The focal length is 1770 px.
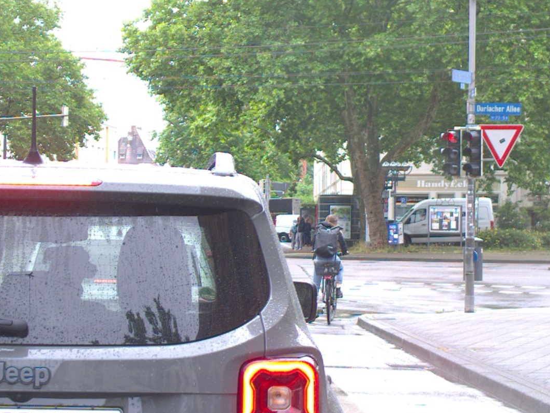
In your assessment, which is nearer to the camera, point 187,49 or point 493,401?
point 493,401

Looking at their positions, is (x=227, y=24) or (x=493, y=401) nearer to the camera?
(x=493, y=401)

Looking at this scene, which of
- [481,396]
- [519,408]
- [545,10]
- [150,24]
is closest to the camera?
[519,408]

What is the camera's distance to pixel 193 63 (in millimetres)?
74532

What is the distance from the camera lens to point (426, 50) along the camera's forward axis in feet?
237

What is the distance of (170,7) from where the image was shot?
77.2m

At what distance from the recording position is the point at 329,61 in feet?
234

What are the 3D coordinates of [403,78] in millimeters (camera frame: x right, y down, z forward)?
(5388, -5306, 74554)

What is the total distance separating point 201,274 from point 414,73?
72.2 meters

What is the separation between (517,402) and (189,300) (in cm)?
1165

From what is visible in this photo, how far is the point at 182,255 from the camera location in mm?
4500

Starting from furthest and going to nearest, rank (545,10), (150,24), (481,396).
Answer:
1. (150,24)
2. (545,10)
3. (481,396)

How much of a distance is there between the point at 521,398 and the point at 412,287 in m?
22.6

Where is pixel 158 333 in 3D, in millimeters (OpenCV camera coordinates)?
(-281, 305, 4280)

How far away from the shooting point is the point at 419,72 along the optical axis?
72.1 m

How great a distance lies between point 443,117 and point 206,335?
243 feet

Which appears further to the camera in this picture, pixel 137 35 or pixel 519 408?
pixel 137 35

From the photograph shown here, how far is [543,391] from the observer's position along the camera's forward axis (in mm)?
15243

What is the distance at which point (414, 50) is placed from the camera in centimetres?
7081

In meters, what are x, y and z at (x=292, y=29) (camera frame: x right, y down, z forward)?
(0.70, -7.12, 72.11)

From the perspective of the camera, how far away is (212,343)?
4443 millimetres

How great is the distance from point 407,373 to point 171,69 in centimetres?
5740

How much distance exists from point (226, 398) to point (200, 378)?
0.09m
